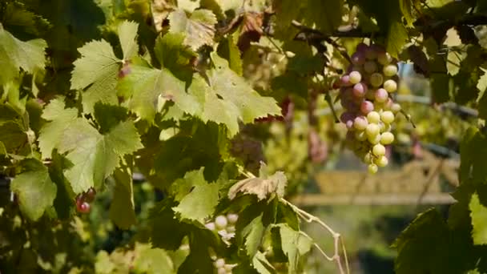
Question: Depth reading at the grapevine leaf near (239, 93)?
Answer: about 1.55m

Question: is the bunch of green grapes near (370, 104) thinner than 0.15m across
Answer: yes

Question: How far does the bunch of green grapes near (370, 104) extend at its longest?
Answer: about 0.17m

Question: I'd like the distance from the camera to the green leaf near (96, 74).
Answer: about 1.51m

Question: Could you work out the distance between the grapevine leaf near (239, 93) and the green leaf near (96, 74)?
Answer: about 0.19m

